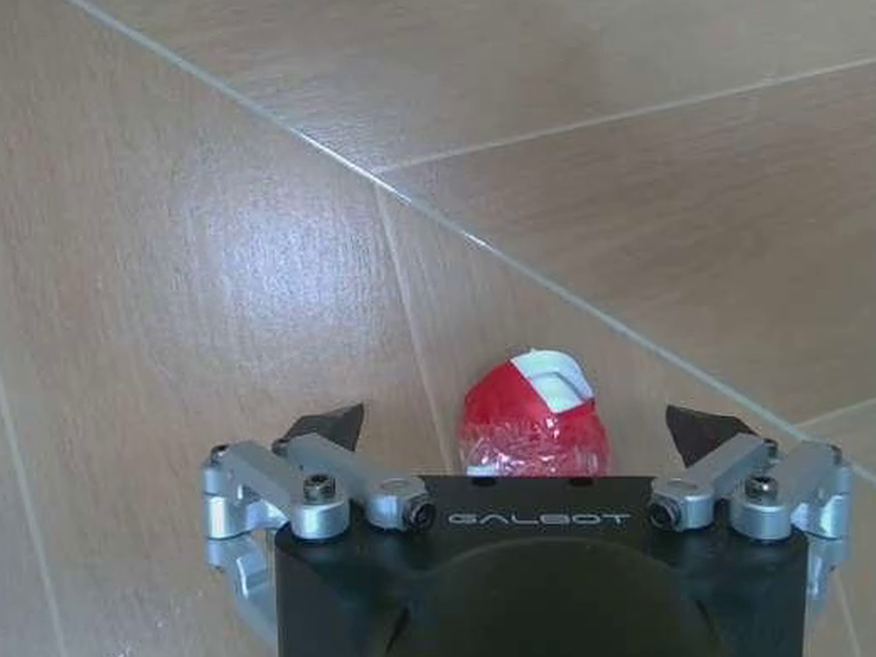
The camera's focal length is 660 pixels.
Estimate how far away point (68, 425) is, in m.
0.230
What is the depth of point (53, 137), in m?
0.235
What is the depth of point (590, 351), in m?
0.260
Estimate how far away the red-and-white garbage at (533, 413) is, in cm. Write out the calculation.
True size ≈ 4.7 cm
Edge pixels: (464, 413), (598, 413)
Size in the image = 598 - 464 = 134 px
Distance = focal length × true size / size in the image = 660 × 4.7 / 134 = 23.1 cm
